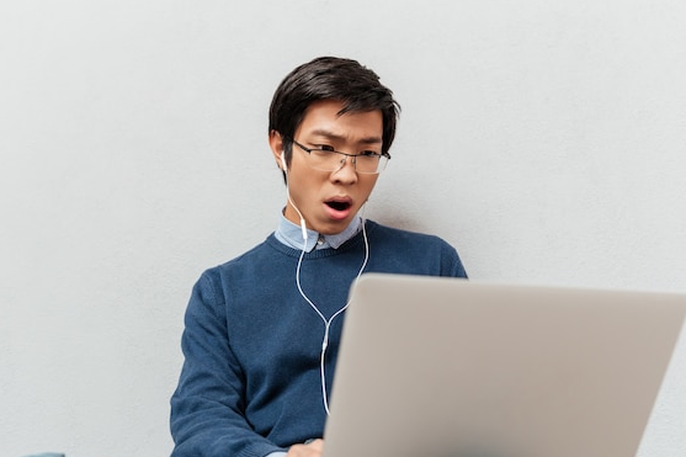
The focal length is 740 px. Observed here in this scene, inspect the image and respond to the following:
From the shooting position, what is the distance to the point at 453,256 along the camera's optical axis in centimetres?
143

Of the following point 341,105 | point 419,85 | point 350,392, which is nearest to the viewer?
point 350,392

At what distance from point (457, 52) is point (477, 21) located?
0.07 meters

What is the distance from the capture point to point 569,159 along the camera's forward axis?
4.93 feet

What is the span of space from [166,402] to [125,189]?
48 cm

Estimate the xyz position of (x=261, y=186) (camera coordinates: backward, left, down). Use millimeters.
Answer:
(-1611, 177, -91)

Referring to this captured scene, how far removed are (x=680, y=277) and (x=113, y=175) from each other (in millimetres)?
1206

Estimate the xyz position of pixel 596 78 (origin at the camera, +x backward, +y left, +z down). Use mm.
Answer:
(-1487, -512, -303)

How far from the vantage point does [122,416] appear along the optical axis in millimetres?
1663

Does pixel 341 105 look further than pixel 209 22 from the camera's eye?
No

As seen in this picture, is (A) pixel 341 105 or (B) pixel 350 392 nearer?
(B) pixel 350 392

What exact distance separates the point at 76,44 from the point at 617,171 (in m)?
1.17

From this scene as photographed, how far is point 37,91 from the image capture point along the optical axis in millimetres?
1631

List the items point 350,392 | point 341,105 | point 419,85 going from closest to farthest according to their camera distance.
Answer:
point 350,392, point 341,105, point 419,85

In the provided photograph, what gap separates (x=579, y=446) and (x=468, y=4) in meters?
0.98

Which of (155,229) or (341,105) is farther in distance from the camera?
(155,229)

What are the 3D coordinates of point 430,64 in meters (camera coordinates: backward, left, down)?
(-1.54, -0.18, -0.34)

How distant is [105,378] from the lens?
1.66 metres

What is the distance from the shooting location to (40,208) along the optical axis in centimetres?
165

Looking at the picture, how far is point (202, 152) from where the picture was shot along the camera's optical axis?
1605 mm

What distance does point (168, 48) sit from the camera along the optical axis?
1.60 m

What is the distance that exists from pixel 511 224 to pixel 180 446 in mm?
790

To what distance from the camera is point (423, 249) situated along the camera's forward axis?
1.42m
